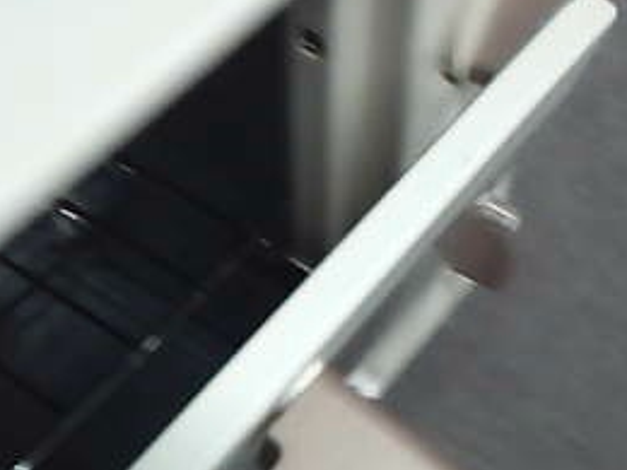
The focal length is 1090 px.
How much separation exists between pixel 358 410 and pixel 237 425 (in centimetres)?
2.1

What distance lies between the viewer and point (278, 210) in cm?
27.2

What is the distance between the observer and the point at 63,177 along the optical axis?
14.8 centimetres

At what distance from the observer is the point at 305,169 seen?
0.808 ft

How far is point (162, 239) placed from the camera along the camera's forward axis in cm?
33.7

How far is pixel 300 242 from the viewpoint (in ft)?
0.902

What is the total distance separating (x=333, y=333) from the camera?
5.94 inches

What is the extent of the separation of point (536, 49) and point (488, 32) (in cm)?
5.2

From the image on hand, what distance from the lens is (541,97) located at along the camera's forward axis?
18.1 cm

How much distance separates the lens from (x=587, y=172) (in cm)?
41.4

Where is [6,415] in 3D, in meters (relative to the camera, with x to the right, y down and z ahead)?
(-0.093, 0.055, 0.326)

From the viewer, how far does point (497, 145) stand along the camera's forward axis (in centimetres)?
17.4

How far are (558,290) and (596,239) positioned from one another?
0.028 meters

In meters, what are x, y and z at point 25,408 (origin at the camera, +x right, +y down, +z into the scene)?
(-0.087, 0.053, 0.328)

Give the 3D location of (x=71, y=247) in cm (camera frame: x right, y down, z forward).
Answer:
(-7.9, 0.4, 35.9)
